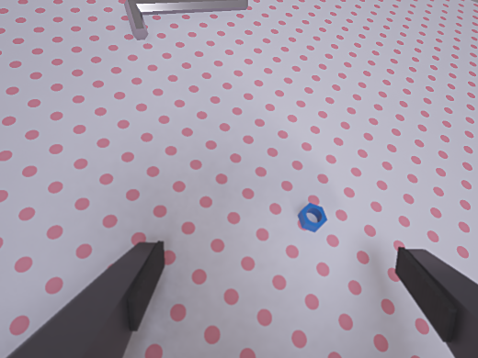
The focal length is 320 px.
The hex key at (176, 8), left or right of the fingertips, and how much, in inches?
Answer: Left: 2.2 in
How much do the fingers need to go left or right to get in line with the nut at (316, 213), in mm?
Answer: Right: 18 mm
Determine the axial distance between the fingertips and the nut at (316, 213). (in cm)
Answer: About 2.8 cm
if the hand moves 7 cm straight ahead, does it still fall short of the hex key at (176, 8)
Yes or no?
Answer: Yes
